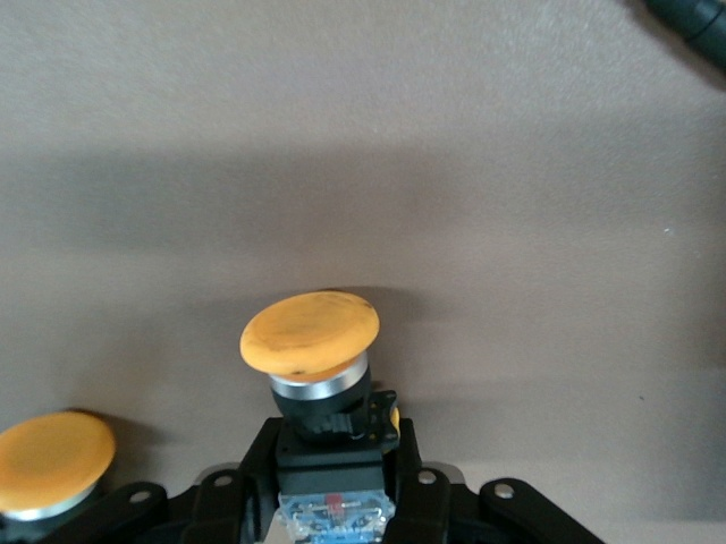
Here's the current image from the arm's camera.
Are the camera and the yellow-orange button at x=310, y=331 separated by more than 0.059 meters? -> Yes
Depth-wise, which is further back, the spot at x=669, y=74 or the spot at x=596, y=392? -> The spot at x=596, y=392
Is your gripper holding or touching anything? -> I can't see it clearly gripping any object in this view.
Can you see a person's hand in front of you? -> No, there is no hand in view.
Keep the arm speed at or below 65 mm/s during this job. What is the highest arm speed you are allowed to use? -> 65 mm/s
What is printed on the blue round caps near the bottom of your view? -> The round caps are yellow-orange, with no visible print.
